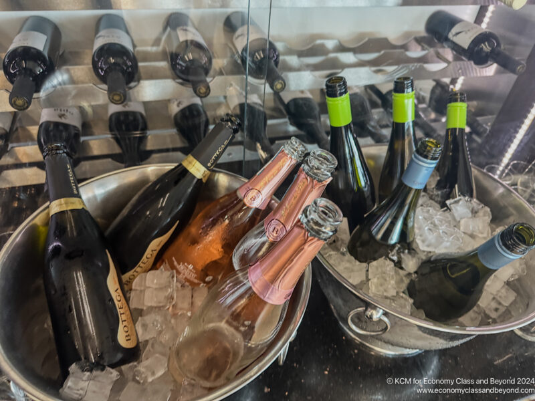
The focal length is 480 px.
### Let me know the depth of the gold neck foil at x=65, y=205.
About 21.5 inches

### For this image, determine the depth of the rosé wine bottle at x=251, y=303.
About 19.9 inches

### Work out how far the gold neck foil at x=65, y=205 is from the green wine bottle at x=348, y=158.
About 14.6 inches

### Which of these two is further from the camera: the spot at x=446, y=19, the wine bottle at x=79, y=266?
The spot at x=446, y=19

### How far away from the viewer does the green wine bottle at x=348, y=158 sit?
About 26.7 inches

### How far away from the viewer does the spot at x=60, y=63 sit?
About 26.3 inches

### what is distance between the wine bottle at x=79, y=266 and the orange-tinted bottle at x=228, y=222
About 7.0 inches

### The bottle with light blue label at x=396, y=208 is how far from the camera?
About 24.2 inches

